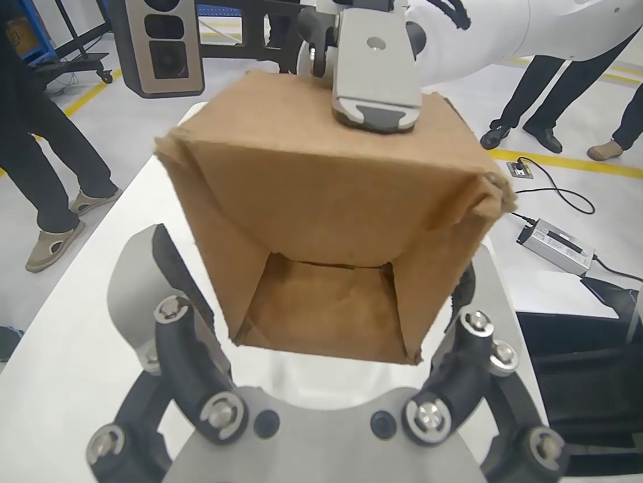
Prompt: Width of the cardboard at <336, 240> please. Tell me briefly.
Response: Somewhere near 6.6 cm.

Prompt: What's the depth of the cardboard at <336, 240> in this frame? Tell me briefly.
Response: It's about 7.2 cm away.

